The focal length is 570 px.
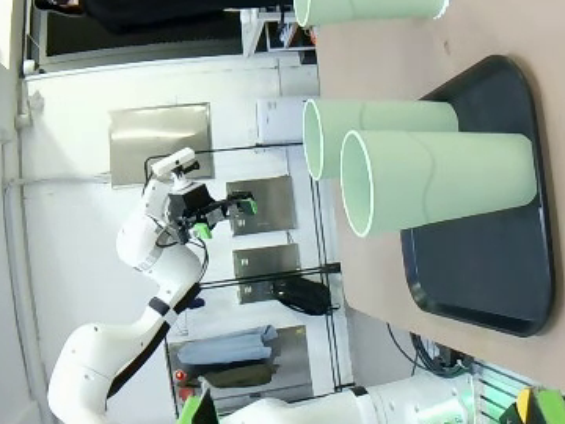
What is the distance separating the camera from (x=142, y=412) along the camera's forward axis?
421.0cm

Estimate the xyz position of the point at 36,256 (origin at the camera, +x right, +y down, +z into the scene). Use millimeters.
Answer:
(-1912, 318, 4141)

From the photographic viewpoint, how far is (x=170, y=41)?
4.506m

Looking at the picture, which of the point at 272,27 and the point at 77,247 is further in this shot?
the point at 77,247

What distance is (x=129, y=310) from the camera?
13.903ft

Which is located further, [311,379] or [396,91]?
[311,379]

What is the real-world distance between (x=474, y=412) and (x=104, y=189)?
382.3 cm

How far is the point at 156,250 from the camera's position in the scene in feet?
3.456

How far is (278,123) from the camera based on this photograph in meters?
4.476

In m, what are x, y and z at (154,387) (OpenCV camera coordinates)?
(-1.019, 1.336, 4.222)

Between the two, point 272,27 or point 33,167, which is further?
point 33,167

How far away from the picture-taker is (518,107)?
18.71 inches

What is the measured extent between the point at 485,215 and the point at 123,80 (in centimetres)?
421.4

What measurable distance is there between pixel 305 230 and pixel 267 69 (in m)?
1.335

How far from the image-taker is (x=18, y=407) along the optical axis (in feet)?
11.309

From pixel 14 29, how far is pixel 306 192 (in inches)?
104.05

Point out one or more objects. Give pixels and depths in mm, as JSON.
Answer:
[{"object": "cups", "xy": [437, 182], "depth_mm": 430}]

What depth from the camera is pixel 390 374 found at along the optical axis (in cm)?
358.1
